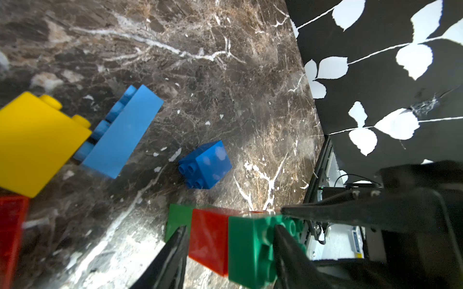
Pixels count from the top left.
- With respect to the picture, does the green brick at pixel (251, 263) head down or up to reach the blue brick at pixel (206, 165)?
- up
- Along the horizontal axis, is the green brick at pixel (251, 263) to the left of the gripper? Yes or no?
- no
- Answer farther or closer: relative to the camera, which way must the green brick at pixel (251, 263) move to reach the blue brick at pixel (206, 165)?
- farther
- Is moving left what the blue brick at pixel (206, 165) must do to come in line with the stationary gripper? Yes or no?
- no
